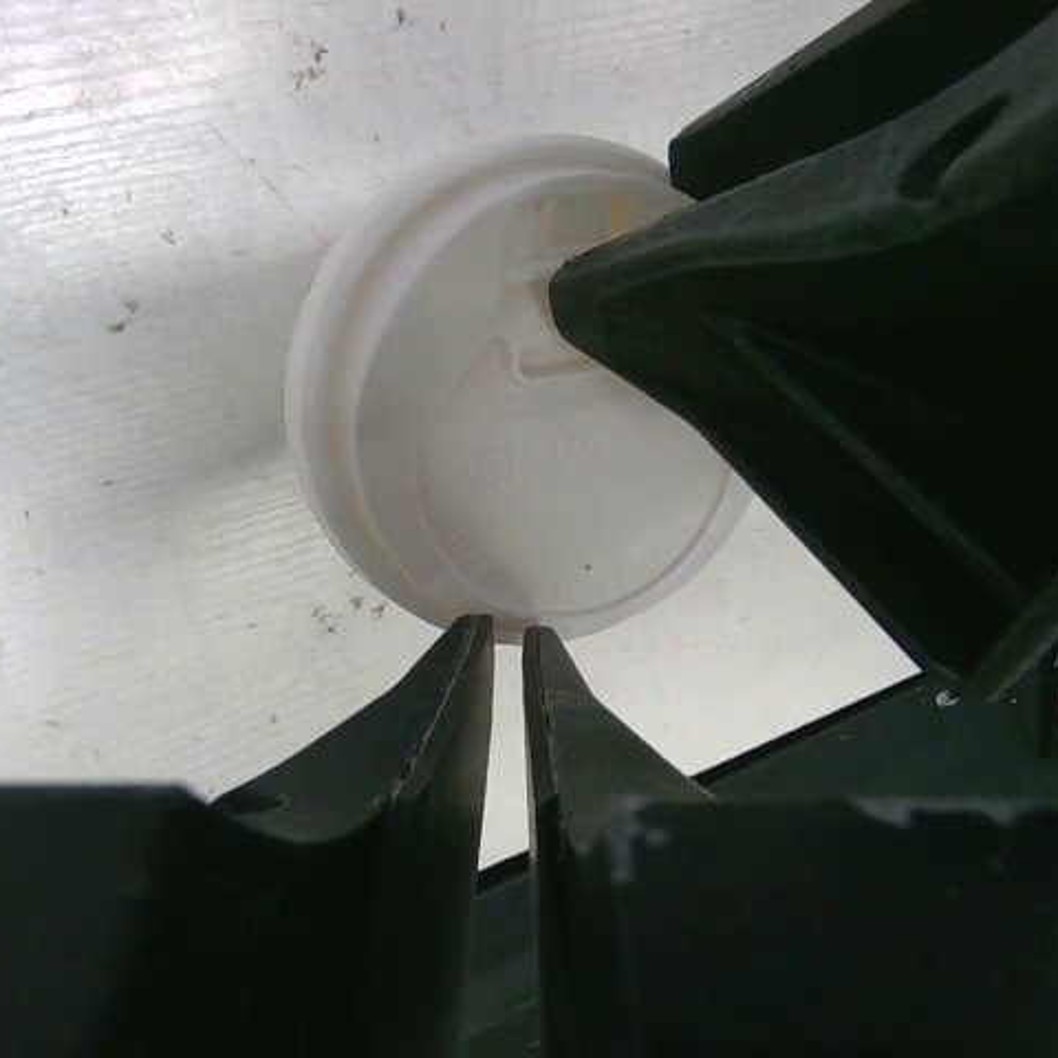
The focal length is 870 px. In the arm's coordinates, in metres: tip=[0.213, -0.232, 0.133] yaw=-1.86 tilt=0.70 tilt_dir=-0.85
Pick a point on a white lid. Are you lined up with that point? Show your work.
White lid: at (488, 474)
Where the gripper would land if lowered straight down: (498, 630)
Gap right in the image ≈ -0.001 m
Gap up in the image ≈ 0.029 m
Image right, in the arm's axes = (cos(yaw), sin(yaw)) = (cos(-1.86), sin(-1.86)) = (-0.285, -0.958)
Image up, in the arm's axes = (-sin(yaw), cos(yaw)) = (0.958, -0.285)
Move = gap right · image right + gap up · image up = -0.001 · (-0.285, -0.958) + 0.029 · (0.958, -0.285) = (0.028, -0.007) m
Goal = tip + move = (0.213, -0.232) + (0.028, -0.007) = (0.241, -0.239) m
Distance to move = √(0.028² + (-0.007)²) = 0.029 m
Lined up (within 0.02 m)? 0.029 ≥ 0.02, so no
